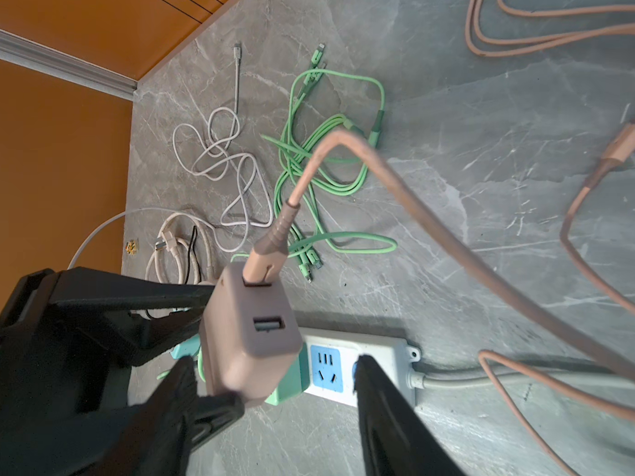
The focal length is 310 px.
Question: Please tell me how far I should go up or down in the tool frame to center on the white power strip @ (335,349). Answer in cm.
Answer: down 15.8 centimeters

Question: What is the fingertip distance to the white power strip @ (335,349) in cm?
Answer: 21.3 centimeters

